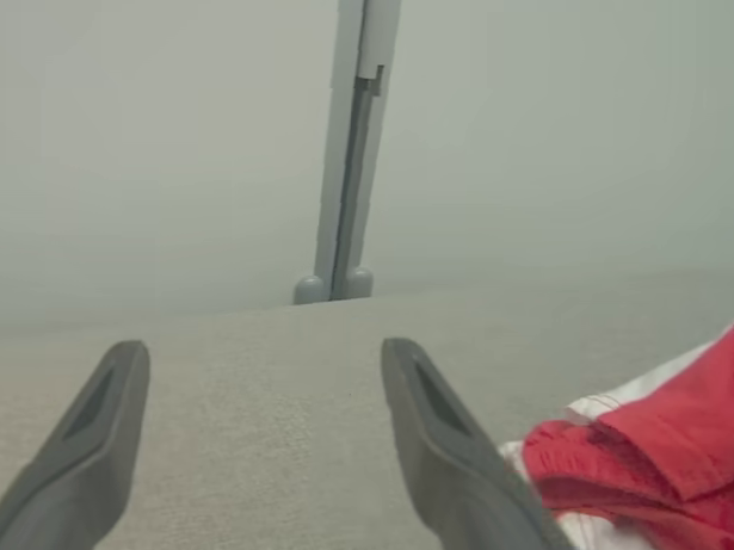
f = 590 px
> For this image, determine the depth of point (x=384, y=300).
approx. 0.490 meters
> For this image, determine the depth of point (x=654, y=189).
approx. 0.977 meters
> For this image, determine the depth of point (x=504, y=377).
approx. 0.395 meters
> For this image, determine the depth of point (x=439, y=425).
approx. 0.087 meters
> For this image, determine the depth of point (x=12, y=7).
approx. 0.500 meters
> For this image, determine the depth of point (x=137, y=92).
approx. 0.583 meters
